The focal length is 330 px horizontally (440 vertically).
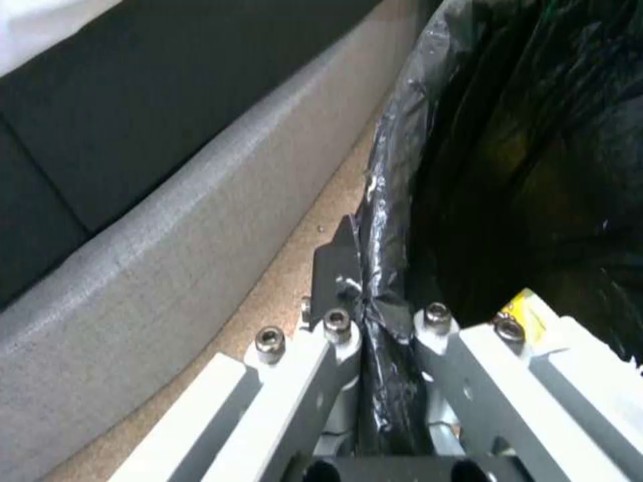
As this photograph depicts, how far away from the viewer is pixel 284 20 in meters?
0.38

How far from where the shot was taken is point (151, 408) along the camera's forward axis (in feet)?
1.40

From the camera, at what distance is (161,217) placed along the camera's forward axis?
32.8cm

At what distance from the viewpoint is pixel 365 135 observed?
0.64 meters

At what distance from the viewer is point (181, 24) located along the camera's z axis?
0.29 metres

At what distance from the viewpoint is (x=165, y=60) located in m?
0.29

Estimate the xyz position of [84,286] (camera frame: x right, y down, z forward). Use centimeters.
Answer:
(-21.8, 2.8, 29.4)

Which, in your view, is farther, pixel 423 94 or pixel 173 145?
pixel 173 145

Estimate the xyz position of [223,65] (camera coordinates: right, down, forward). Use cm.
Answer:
(-10.4, -14.3, 33.9)

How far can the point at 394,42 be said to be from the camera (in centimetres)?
62.9

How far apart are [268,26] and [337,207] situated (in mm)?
252

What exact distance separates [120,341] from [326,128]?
34.9 centimetres

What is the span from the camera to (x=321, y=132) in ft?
1.62

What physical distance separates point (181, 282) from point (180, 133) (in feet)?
0.41

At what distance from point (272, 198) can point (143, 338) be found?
0.670ft

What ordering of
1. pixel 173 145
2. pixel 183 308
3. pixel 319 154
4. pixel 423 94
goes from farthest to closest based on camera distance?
pixel 319 154
pixel 183 308
pixel 173 145
pixel 423 94

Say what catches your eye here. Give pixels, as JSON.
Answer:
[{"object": "folded bag", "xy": [394, 201]}]

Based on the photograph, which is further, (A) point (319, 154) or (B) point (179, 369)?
(A) point (319, 154)
